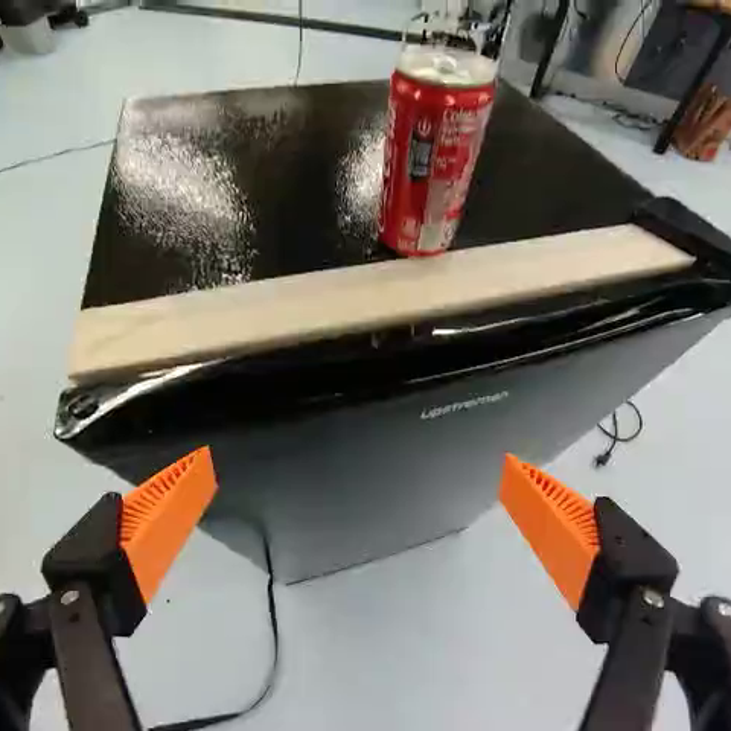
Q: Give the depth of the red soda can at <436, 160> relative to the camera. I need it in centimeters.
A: Roughly 20.5 cm from the viewpoint.
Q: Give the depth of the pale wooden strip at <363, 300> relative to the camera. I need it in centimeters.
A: Roughly 24.0 cm from the viewpoint.
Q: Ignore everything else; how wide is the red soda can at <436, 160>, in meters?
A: Looks like 0.055 m.
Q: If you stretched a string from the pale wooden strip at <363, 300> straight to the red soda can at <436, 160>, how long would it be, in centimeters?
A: Estimated: 9.0 cm.
